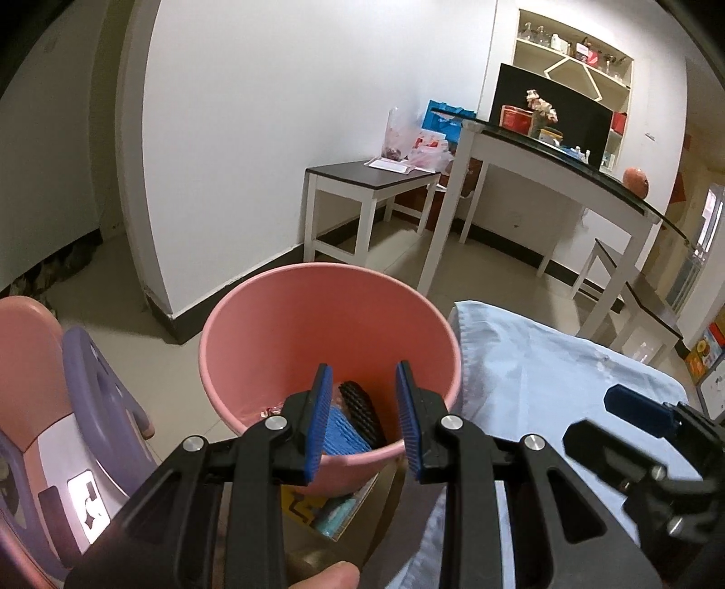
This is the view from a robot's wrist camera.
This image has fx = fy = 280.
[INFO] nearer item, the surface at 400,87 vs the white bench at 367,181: white bench at 367,181
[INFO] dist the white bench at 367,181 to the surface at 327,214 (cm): 38.9
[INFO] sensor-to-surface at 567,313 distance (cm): 134.2
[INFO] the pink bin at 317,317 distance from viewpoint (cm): 33.4
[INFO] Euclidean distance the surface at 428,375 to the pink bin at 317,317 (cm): 14.9
